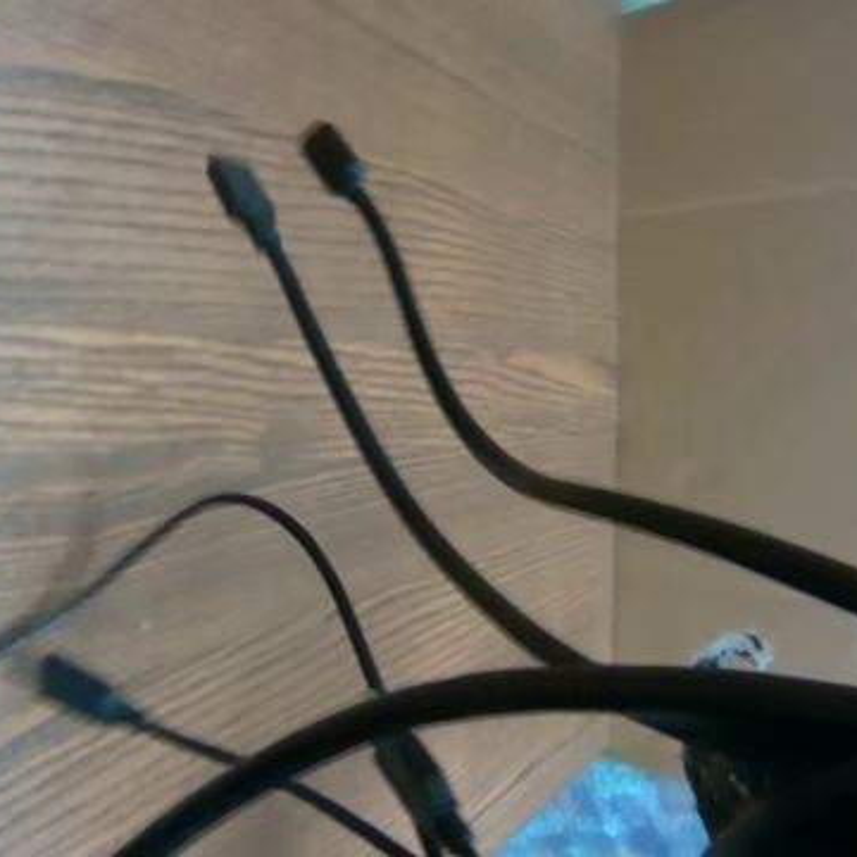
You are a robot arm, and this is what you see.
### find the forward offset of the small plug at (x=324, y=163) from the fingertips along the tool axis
About 16.2 inches

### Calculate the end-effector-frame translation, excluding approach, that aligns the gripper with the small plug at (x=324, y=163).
0.1 inches right and 0.5 inches up

